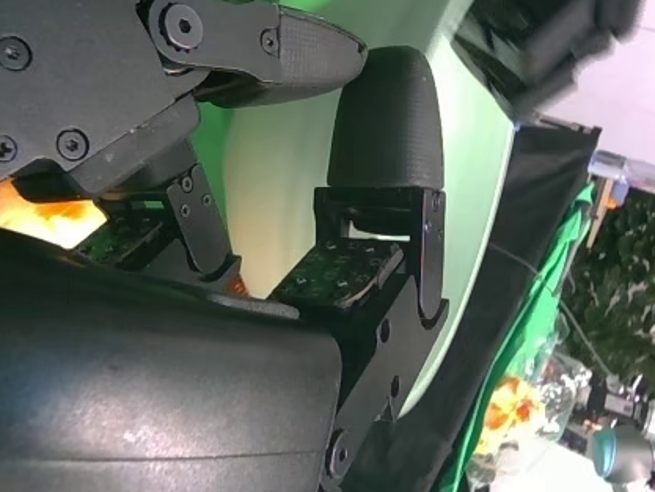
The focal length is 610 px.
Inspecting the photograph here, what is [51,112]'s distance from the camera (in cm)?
9.1

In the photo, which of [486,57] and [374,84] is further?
[486,57]

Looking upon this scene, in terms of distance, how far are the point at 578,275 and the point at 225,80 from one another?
440.7 centimetres

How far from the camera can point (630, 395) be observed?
1157 millimetres

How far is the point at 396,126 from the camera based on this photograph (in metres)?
0.16

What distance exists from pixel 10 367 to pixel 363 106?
116mm

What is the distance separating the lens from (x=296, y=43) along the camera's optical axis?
13.2cm

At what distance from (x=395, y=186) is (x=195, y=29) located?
0.217ft

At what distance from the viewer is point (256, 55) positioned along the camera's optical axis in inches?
4.82

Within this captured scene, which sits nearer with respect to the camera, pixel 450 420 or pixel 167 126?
pixel 167 126

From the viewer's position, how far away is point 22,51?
0.09 metres

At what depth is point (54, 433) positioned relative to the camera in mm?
68

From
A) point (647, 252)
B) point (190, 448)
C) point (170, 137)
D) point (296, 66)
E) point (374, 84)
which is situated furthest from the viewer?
point (647, 252)

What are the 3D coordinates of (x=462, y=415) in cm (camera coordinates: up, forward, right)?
(-26.5, 97.3, 21.3)

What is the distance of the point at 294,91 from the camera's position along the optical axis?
0.14 metres

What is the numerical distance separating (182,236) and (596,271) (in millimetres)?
4428

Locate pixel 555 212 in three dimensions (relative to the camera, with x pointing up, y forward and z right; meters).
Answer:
(0.064, 1.154, 0.439)

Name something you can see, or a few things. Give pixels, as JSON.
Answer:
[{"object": "bowl", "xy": [462, 123]}]
